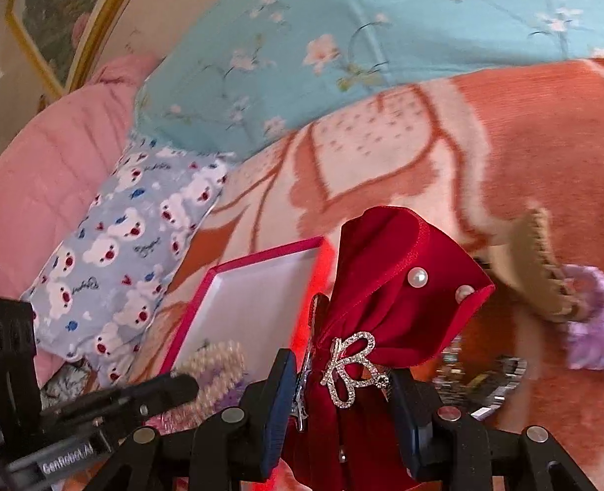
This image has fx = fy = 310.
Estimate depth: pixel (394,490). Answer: Somewhere near 0.073 m.
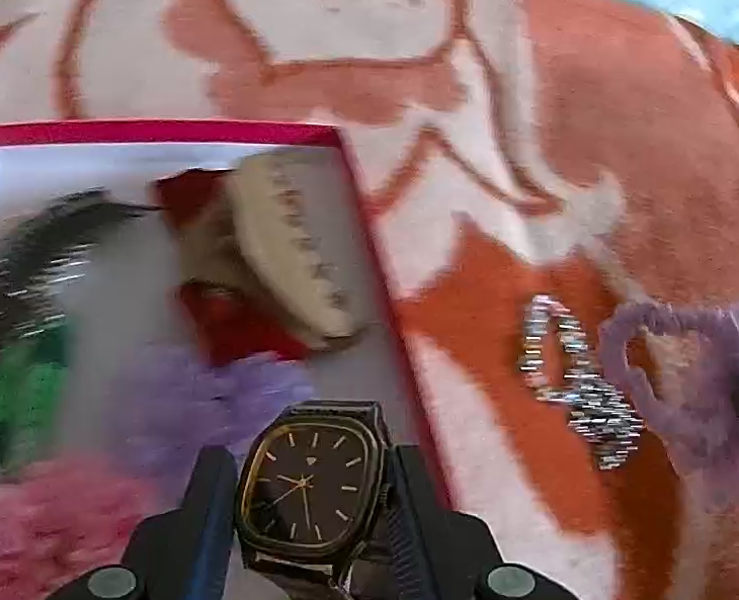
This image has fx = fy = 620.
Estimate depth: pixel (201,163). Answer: Somewhere near 0.324 m.
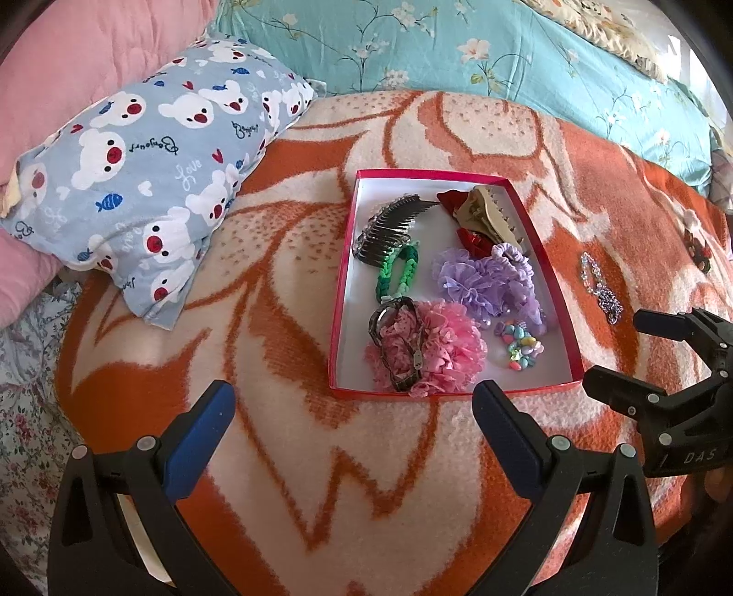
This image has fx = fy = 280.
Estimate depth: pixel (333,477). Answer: Somewhere near 0.164 m.
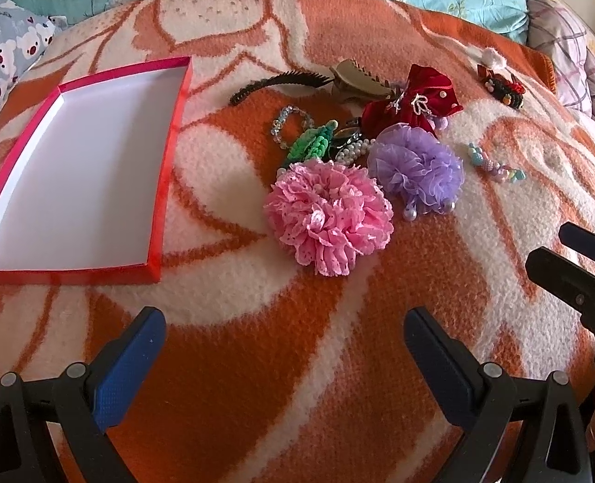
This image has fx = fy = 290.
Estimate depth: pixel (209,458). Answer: Somewhere near 0.121 m.
